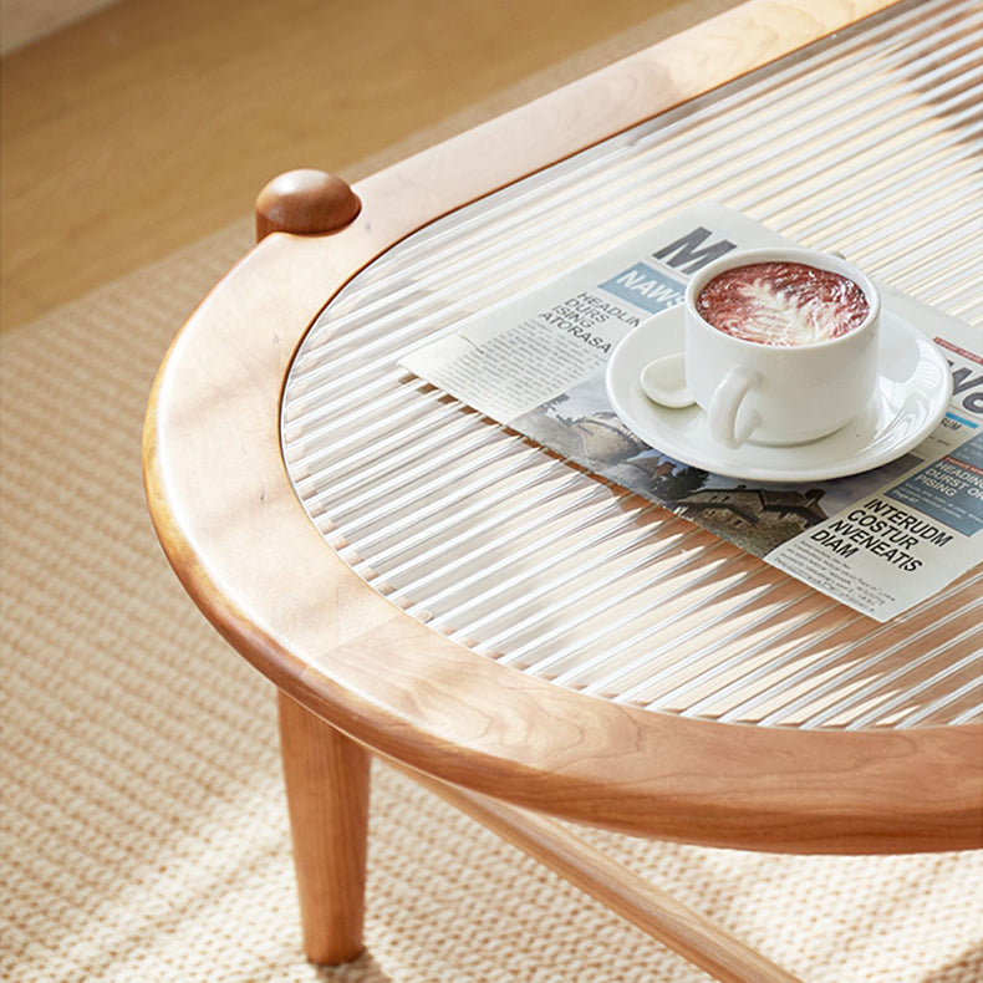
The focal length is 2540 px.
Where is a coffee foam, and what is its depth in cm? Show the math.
Location: (783, 304)
Edge pixels: (697, 300), (869, 306)
Apparent span = √((869 - 697)² + (306 - 300)²) = 172 px
Physical span ≈ 7.8 cm
Distance = focal length · physical span / apparent span = 2540 · 7.8 / 172 = 115.2 cm
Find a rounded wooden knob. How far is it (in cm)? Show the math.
Location: (305, 204)
Edge pixels: (256, 209), (358, 198)
Apparent span = √((358 - 256)² + (209 - 198)²) = 103 px
Physical span ≈ 5.4 cm
Distance = focal length · physical span / apparent span = 2540 · 5.4 / 103 = 133.2 cm
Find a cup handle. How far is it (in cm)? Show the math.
Location: (731, 408)
Edge pixels: (727, 446), (739, 366)
Apparent span = √((739 - 727)² + (446 - 366)²) = 81 px
Physical span ≈ 3.5 cm
Distance = focal length · physical span / apparent span = 2540 · 3.5 / 81 = 109.8 cm
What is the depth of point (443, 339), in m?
1.251
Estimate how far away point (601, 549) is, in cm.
111.0
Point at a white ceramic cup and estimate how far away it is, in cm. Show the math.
Location: (779, 372)
Edge pixels: (687, 375), (876, 355)
Apparent span = √((876 - 687)² + (375 - 355)²) = 190 px
Physical span ≈ 8.4 cm
Distance = focal length · physical span / apparent span = 2540 · 8.4 / 190 = 112.3 cm
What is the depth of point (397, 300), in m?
1.287
